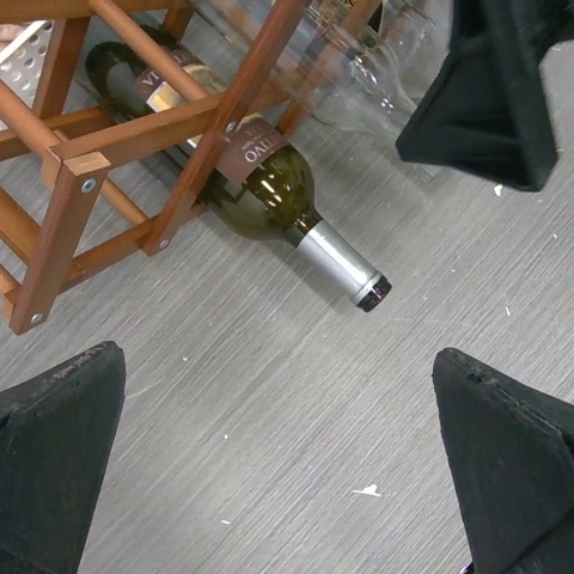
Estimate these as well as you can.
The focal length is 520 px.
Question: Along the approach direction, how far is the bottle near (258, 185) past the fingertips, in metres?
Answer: It's 0.192 metres.

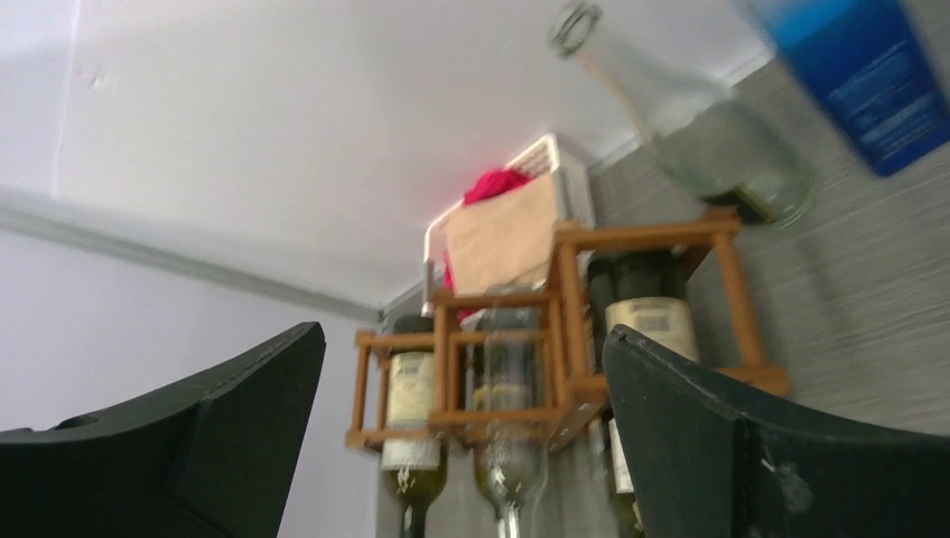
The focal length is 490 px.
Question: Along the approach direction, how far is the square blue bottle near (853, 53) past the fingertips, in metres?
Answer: It's 0.218 metres.

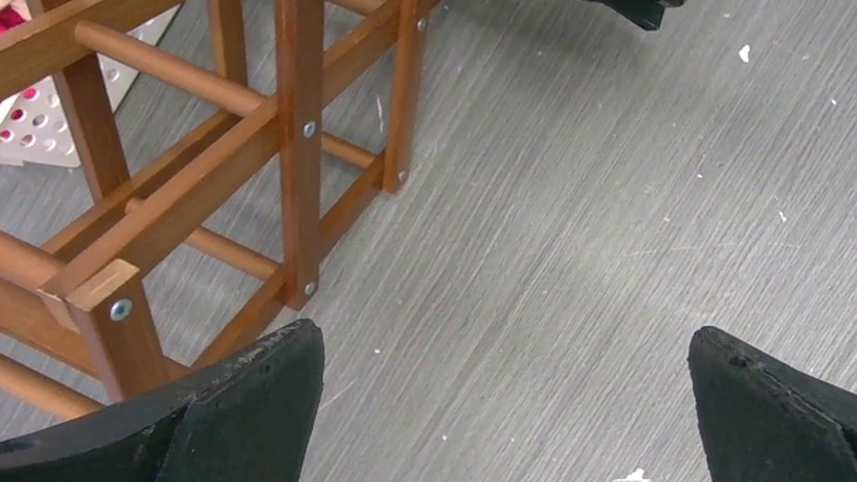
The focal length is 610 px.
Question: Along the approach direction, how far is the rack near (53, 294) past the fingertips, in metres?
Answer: It's 0.021 metres.

